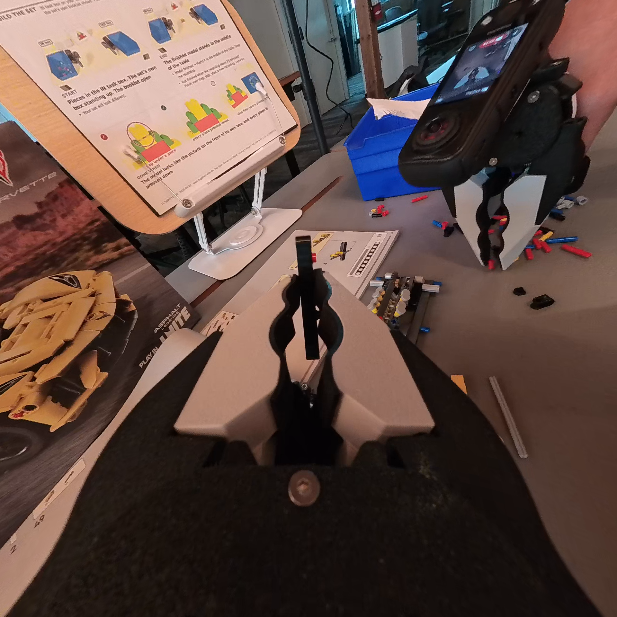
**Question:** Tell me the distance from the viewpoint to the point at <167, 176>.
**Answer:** 34.6 cm.

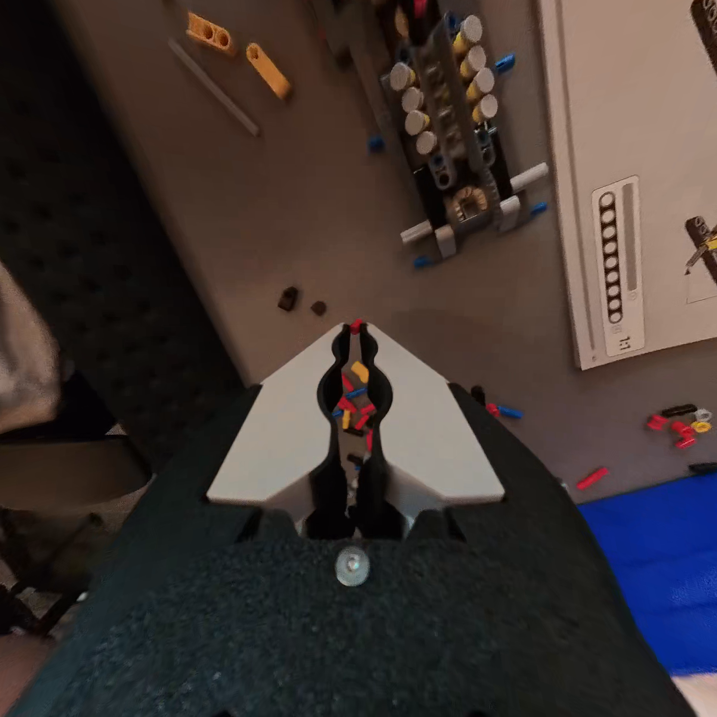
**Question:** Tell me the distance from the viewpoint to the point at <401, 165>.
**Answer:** 15.3 cm.

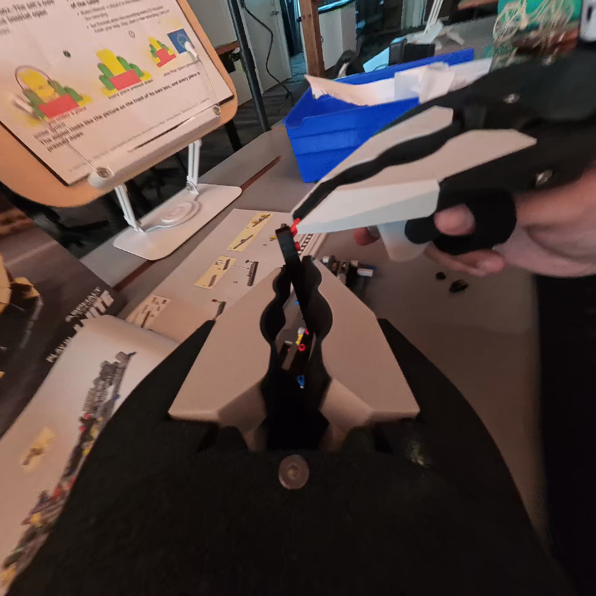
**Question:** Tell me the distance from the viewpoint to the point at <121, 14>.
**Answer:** 30.8 cm.

